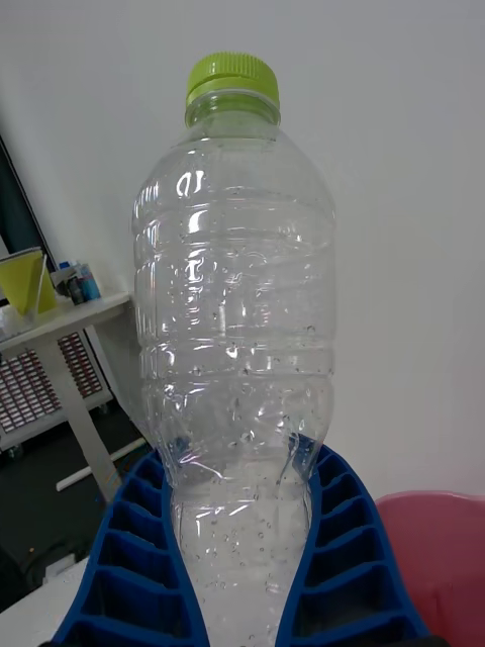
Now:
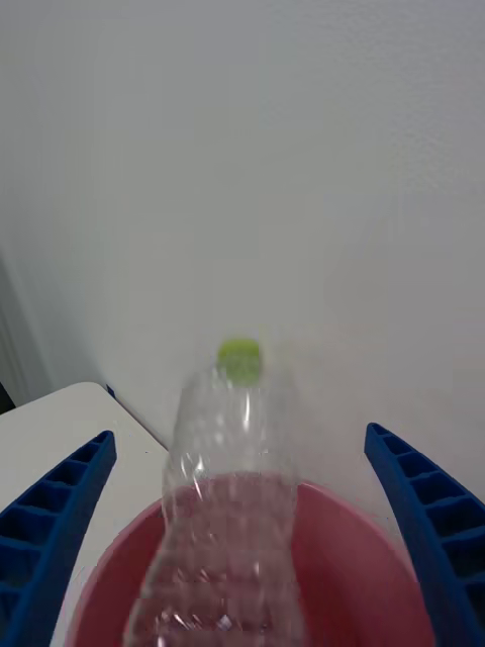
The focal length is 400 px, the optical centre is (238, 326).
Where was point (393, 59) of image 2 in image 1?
[444, 199]
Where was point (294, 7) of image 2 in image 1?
[372, 178]
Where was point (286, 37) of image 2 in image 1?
[371, 194]
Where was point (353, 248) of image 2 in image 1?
[452, 315]
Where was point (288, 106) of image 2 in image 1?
[382, 232]
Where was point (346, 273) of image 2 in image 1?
[452, 333]
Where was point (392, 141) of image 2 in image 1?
[459, 244]
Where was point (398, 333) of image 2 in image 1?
out of view
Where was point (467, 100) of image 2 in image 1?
out of view
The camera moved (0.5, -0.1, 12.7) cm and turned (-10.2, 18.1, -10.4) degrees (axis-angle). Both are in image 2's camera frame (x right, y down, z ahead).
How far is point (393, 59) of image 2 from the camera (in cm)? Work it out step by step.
In image 1: (444, 199)
Lens distortion: too large to triangulate
Depth ≈ 19.0 cm
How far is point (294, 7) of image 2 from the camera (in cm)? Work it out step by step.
In image 1: (372, 178)
Lens distortion: too large to triangulate
Depth ≈ 21.8 cm
